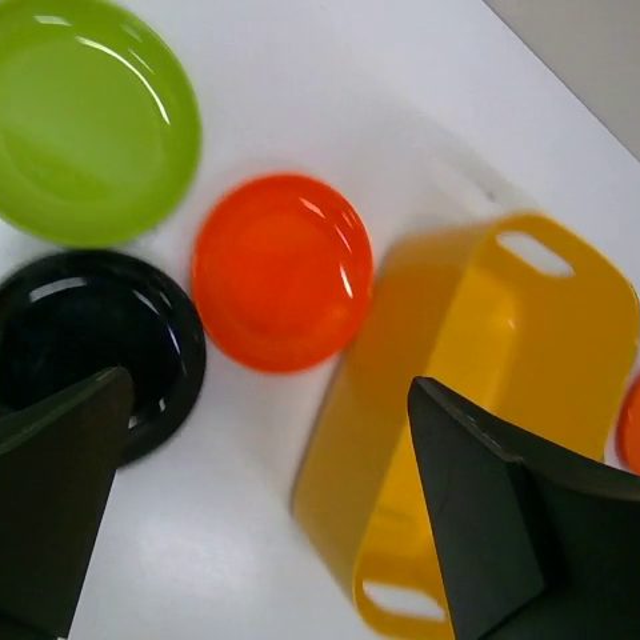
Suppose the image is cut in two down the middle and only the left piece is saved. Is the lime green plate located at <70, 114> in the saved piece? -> yes
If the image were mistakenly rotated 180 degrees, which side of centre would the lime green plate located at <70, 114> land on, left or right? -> right
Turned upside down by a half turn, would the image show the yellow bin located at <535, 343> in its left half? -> yes
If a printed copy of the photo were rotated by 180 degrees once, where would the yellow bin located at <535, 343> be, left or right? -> left
